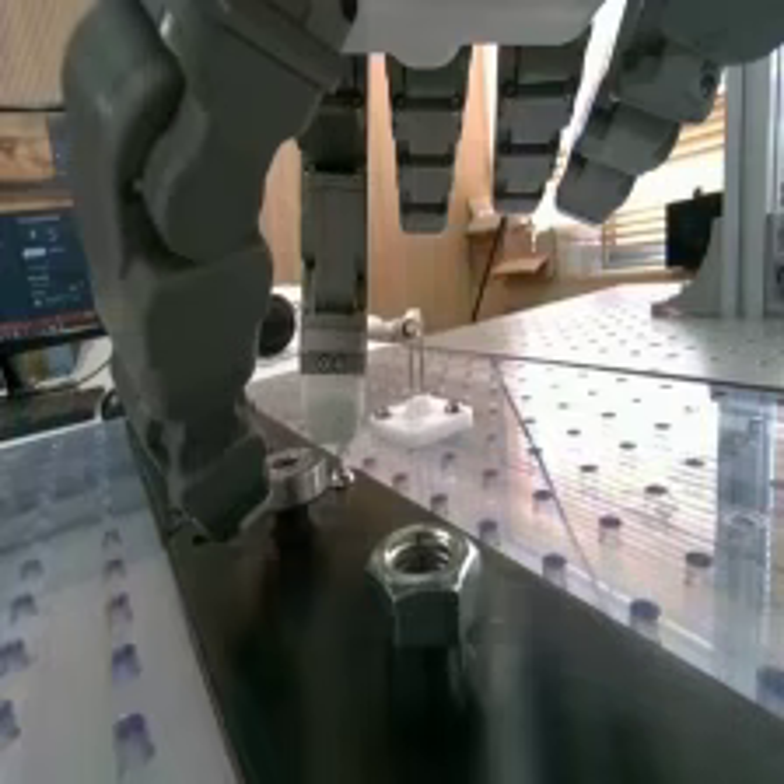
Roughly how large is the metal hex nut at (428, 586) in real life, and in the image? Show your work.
Actual size ≈ 1.7 cm
Edges: (379, 586), (477, 586)
Size in the image = 477 - 379 = 98 px
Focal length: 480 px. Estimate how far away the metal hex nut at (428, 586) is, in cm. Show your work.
Depth = focal length · actual size / size in the image = 480 · 1.7 / 98 = 8.3 cm
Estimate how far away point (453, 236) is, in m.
3.422
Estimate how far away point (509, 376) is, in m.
0.310
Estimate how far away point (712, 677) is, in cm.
8.1
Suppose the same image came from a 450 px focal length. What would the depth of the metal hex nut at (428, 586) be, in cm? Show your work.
Depth = focal length · actual size / size in the image = 450 · 1.7 / 98 = 7.8 cm
